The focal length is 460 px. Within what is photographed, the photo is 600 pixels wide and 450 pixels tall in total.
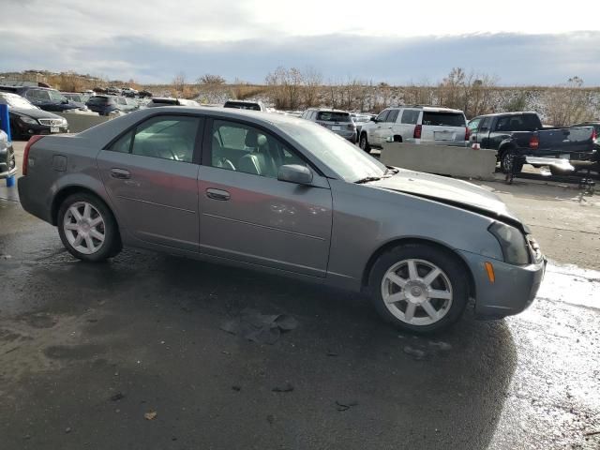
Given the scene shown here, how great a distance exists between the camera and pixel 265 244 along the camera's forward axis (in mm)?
3801

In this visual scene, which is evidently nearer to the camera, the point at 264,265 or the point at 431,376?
the point at 431,376

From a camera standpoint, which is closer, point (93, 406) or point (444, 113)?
point (93, 406)

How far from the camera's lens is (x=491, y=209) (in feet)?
11.8

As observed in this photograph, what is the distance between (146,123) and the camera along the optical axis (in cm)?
433

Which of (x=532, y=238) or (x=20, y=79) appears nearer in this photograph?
(x=532, y=238)

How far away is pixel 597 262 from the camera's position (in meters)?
5.83

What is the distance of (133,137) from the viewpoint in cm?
432

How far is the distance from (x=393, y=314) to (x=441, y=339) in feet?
1.31

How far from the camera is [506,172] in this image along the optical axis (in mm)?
13922

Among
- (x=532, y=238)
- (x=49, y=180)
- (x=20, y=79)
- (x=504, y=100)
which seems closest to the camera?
(x=532, y=238)

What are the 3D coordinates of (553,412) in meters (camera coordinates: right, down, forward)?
(1.50, 1.11, 2.73)

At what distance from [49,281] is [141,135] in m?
1.56

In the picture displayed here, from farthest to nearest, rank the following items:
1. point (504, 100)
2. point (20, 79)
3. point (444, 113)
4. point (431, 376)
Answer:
point (20, 79) → point (504, 100) → point (444, 113) → point (431, 376)

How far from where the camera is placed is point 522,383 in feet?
9.87

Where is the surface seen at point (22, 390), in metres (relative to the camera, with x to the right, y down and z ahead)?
(-1.59, 0.95, 2.65)

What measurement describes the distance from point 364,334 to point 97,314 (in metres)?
2.08

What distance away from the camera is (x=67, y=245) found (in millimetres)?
4617

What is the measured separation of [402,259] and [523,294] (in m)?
0.88

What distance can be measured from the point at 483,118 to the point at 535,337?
1426cm

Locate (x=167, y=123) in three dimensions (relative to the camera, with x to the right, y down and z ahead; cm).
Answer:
(-123, -95, 429)

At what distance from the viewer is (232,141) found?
162 inches

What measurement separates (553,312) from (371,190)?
6.87ft
